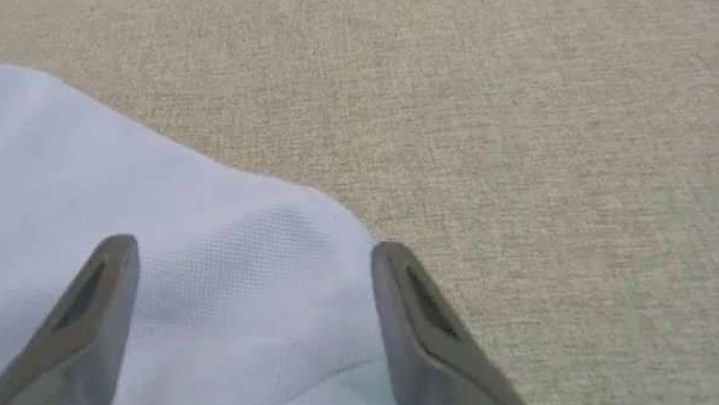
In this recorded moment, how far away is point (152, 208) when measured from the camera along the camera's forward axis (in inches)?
5.74

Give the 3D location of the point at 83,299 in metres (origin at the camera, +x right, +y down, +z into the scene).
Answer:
(-0.042, 0.015, 0.085)

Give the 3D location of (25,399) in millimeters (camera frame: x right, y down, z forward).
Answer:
(-41, 25, 67)

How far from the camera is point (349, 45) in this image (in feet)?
0.73

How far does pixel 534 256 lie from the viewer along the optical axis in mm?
167

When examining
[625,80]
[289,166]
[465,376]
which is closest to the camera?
[465,376]

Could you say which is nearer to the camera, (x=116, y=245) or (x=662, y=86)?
(x=116, y=245)

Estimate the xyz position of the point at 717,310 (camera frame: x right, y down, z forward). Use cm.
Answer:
(8.4, 2.6, 15.9)

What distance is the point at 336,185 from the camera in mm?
181

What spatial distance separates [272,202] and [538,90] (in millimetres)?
106

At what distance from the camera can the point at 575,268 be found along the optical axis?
0.542 feet

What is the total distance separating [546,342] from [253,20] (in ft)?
0.53

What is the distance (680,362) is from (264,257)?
3.86 inches

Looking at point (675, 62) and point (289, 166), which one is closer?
point (289, 166)

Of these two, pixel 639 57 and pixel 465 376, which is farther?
pixel 639 57

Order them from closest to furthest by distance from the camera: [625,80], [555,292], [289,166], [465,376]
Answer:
[465,376]
[555,292]
[289,166]
[625,80]

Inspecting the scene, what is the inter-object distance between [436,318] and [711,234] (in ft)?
0.36

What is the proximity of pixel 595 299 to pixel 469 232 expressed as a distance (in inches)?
1.33

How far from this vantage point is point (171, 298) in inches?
5.15

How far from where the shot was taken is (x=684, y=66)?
211 mm

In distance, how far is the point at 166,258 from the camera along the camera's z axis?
0.437 feet

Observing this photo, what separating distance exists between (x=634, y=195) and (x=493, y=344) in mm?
62

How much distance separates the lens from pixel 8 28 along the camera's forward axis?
0.25m
